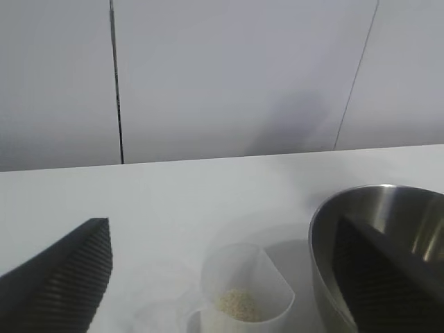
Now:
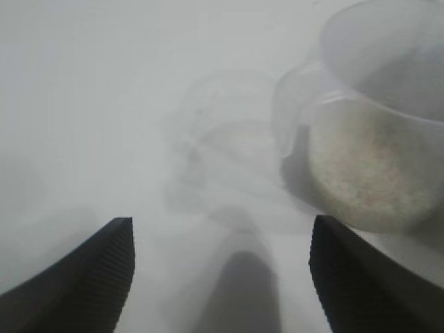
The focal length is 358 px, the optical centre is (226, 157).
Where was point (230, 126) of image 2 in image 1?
[158, 306]
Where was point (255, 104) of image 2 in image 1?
[175, 288]
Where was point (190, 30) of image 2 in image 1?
[131, 230]
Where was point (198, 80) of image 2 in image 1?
[137, 270]
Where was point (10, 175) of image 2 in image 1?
out of view
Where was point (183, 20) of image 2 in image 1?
[126, 221]
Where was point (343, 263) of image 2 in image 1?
on the gripper
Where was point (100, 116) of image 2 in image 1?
hidden
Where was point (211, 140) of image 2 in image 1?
[144, 318]
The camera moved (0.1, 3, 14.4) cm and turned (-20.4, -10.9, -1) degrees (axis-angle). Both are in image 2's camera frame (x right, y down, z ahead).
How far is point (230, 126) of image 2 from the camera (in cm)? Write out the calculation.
In image 1: (158, 306)
Lens distortion: small
With the camera's turn undone = (158, 306) rotated by (20.4, 10.9, 1) degrees = (229, 169)
Disparity in y = 169 - 126 = 43 px
Pixels from centre = 169 - 157 = 12 px
Depth = (focal length * move down - pixels from centre * move ahead) / disparity = (358 * 3 - 12 * 14.4) / 43 = (1074 - 172.8) / 43 = 901.2 / 43 = 21.0 cm
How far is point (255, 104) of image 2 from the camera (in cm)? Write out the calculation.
In image 1: (175, 288)
Lens distortion: small
With the camera's turn undone = (175, 288) rotated by (20.4, 10.9, 1) degrees = (244, 154)
Disparity in y = 154 - 104 = 50 px
Pixels from centre = 154 - 157 = -3 px
Depth = (focal length * move down - pixels from centre * move ahead) / disparity = (358 * 3 - (-3) * 14.4) / 50 = (1074 - (-43.2)) / 50 = 1117.2 / 50 = 22.3 cm
